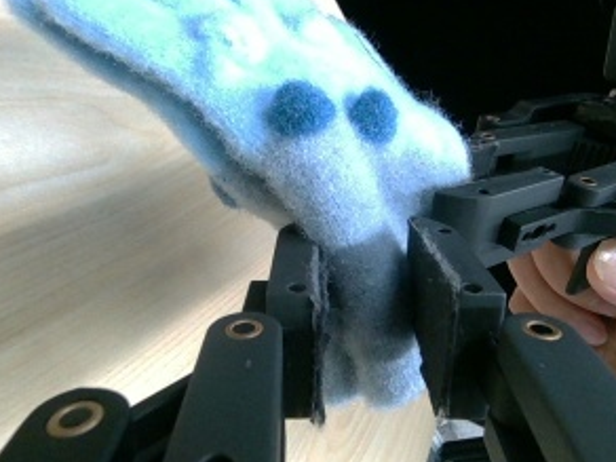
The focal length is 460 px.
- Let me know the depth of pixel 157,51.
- Pixel 157,51 sits about 80 mm away.
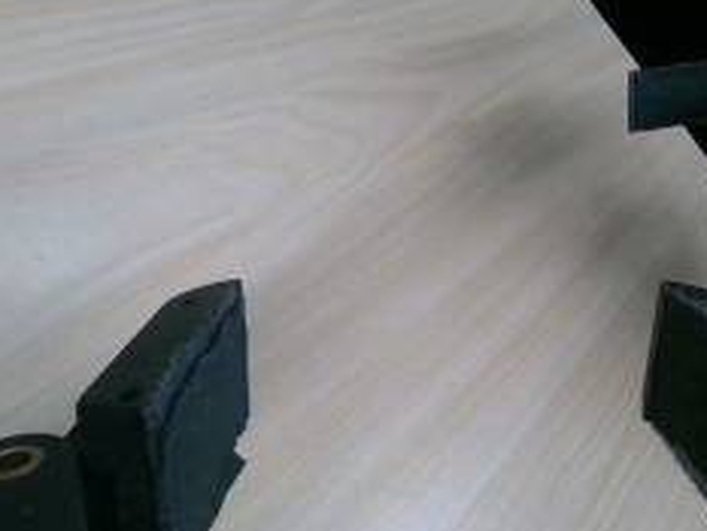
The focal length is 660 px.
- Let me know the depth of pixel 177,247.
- Pixel 177,247 sits about 199 mm away.
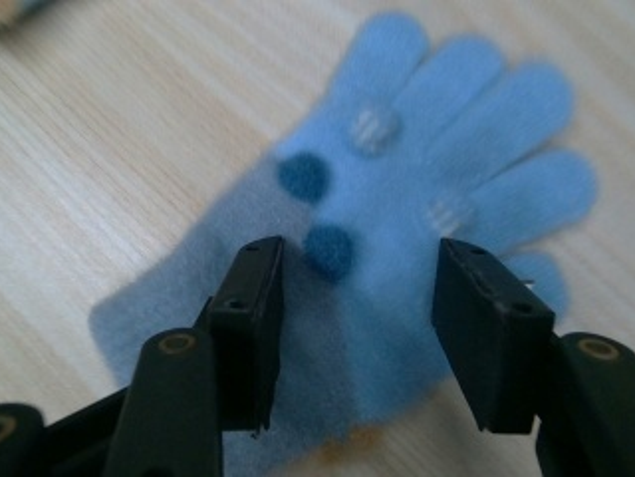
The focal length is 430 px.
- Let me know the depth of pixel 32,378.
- Pixel 32,378 sits about 114 mm away.
